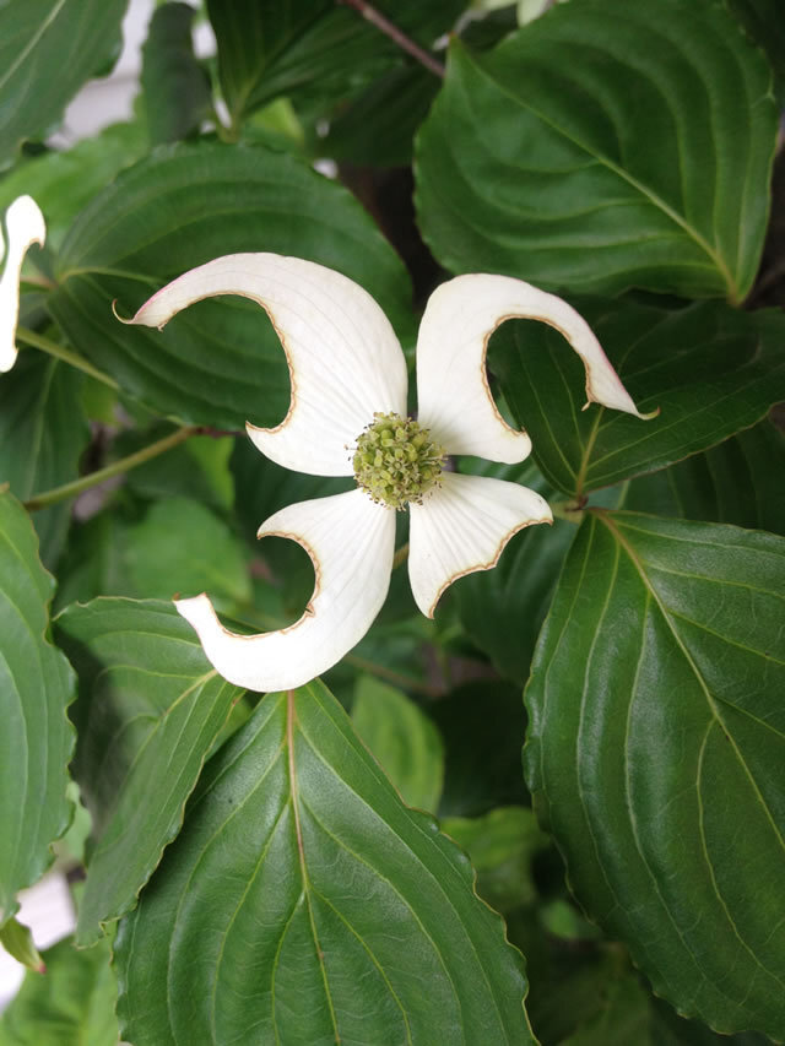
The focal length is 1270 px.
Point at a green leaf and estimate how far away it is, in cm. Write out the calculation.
Location: (310, 908)
Edges: (167, 852), (524, 985)
Apparent size = √((524 - 167)² + (985 - 852)²) = 381 px
Physical size ≈ 4.3 cm
Depth = focal length × physical size / apparent size = 1270 × 4.3 / 381 = 14.3 cm
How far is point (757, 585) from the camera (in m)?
0.14
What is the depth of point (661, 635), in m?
0.14
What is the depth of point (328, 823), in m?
0.14
